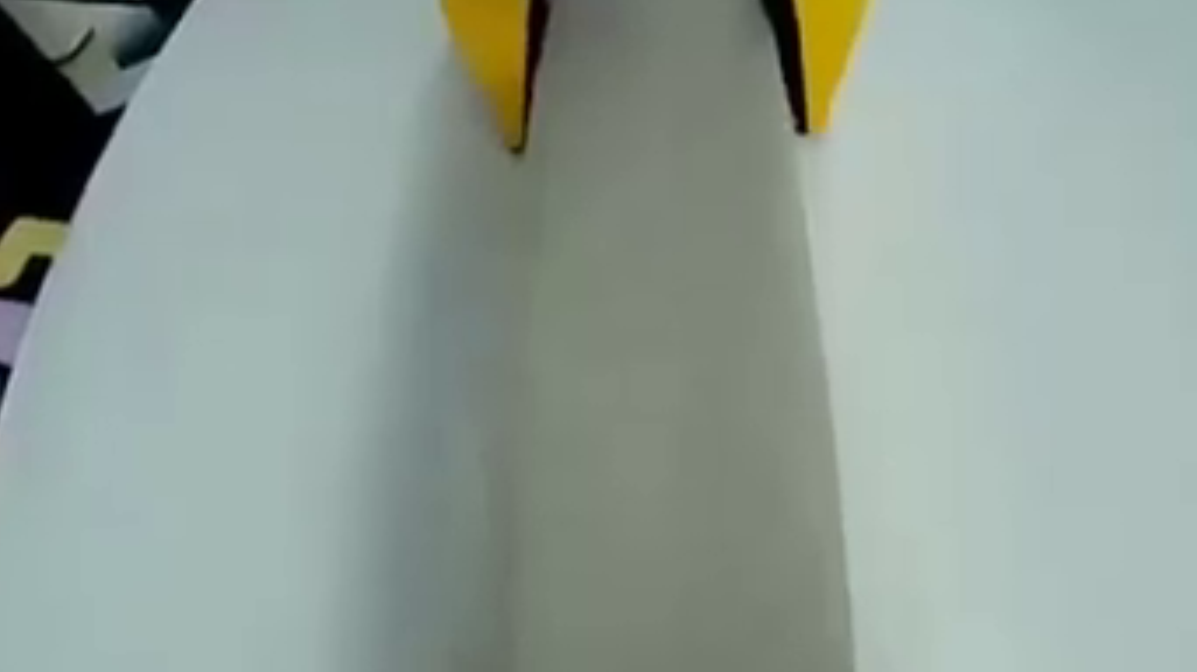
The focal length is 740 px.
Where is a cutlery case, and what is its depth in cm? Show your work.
Location: (645, 446)
Edge pixels: (505, 475), (838, 475)
Size in the image = 838 - 505 = 333 px
Real size ≈ 5.2 cm
Depth = focal length × real size / size in the image = 740 × 5.2 / 333 = 11.6 cm
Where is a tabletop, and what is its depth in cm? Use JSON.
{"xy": [1146, 446], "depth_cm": 14.7}
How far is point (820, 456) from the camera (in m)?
0.115
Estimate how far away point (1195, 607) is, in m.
0.130
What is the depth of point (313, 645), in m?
0.126
